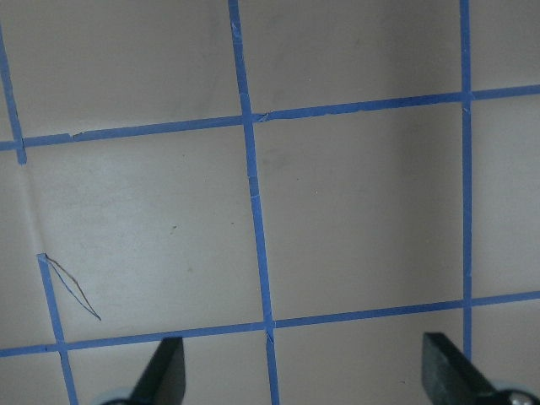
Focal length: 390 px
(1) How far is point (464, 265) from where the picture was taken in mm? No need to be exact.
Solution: Depth: 461 millimetres.
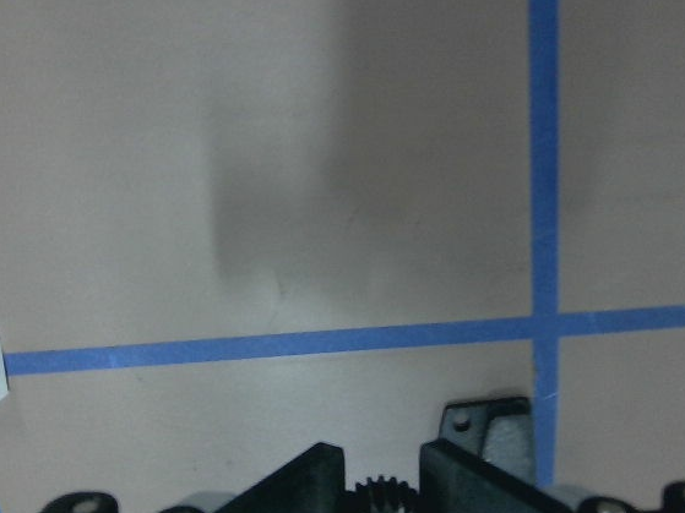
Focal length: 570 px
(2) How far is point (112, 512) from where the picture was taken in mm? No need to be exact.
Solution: Depth: 101 millimetres.
